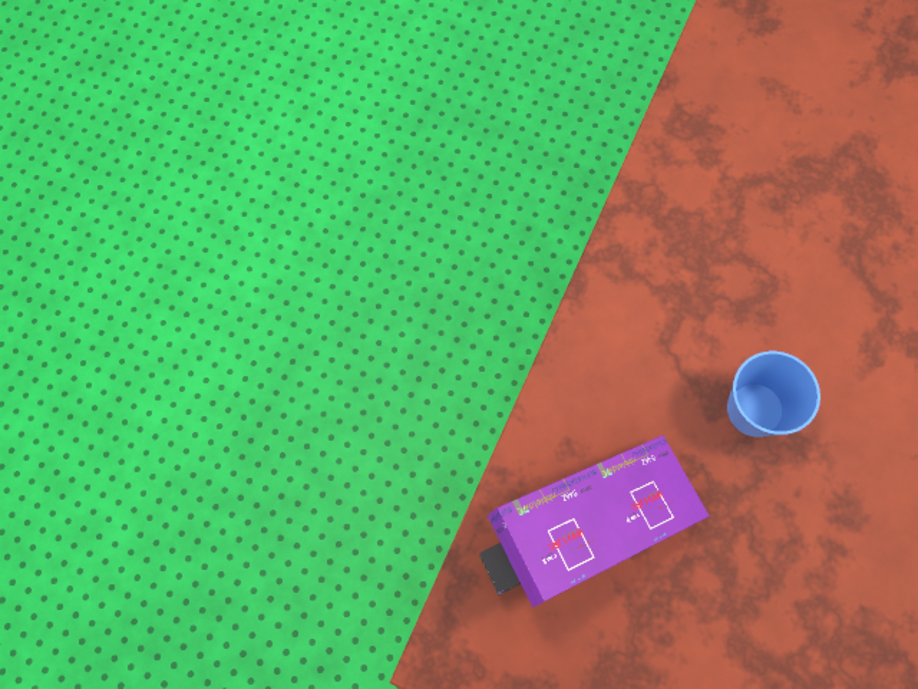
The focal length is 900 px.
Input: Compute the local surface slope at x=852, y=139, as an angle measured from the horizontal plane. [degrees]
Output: 0 degrees.
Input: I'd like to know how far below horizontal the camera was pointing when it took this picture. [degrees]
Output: 72 degrees.
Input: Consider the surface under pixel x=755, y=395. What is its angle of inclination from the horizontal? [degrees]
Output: 0 degrees.
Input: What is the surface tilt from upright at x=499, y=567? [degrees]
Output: 90 degrees.
